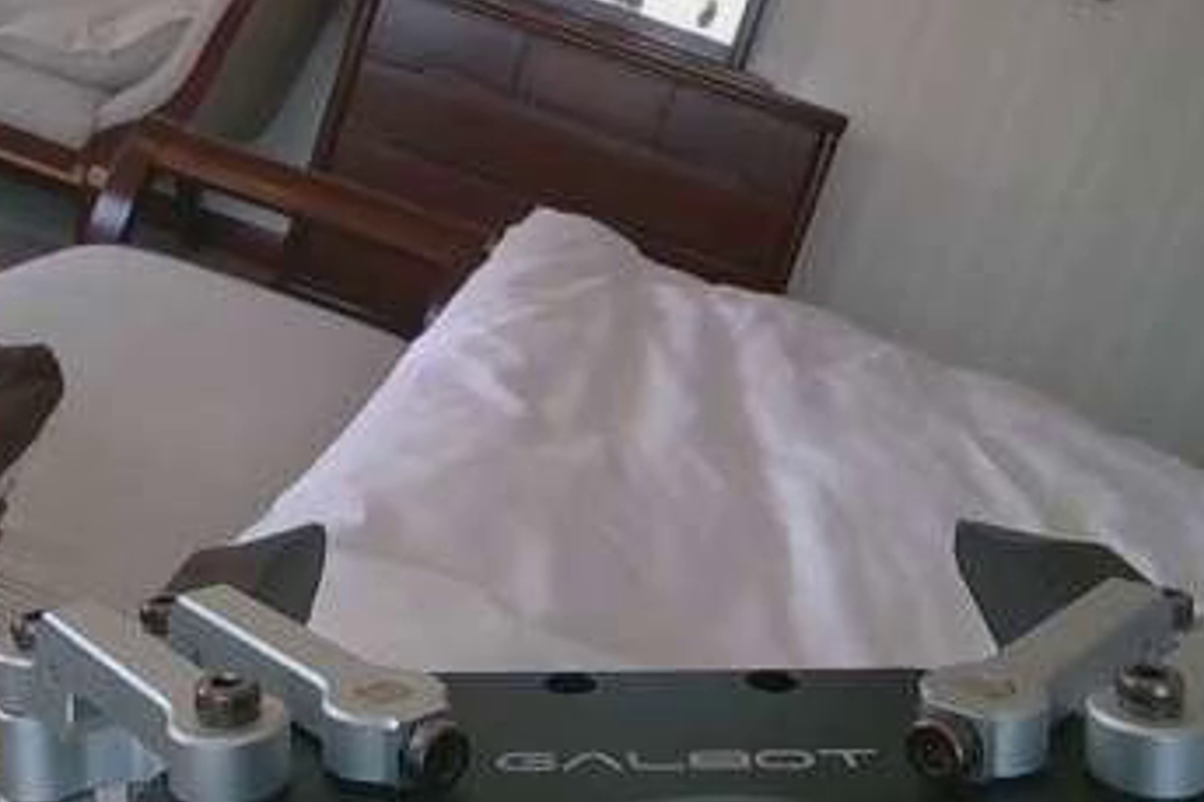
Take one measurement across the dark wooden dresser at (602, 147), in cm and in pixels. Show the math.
Actual span ≈ 112.2 cm
Edge pixels: (345, 58), (811, 220)
Apparent span = √((811 - 345)² + (220 - 58)²) = 493 px
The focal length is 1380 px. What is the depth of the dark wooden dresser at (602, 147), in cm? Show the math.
Depth = focal length · actual span / apparent span = 1380 · 112.2 / 493 = 314.1 cm
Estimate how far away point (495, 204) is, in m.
3.16
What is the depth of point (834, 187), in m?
3.62
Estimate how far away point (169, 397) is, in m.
1.20
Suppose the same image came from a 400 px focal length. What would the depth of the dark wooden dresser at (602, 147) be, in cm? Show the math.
Depth = focal length · actual span / apparent span = 400 · 112.2 / 493 = 91.0 cm
